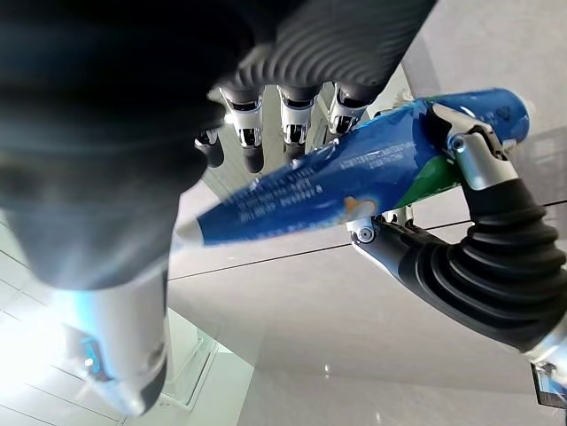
quick q: point (90, 214) farther from cam than point (214, 141)? Answer yes or no. No.
In this image, is point (397, 118) over 20 centimeters away from the camera? Answer yes or no. No.
Find the depth of point (454, 82). Give it in cm. Approximately 50.8 centimeters.
What depth would a depth sensor at the camera report for point (469, 175), in cm? Approximately 15.1 centimeters.
Which is further into the scene, point (103, 120) or point (291, 42)? Point (291, 42).
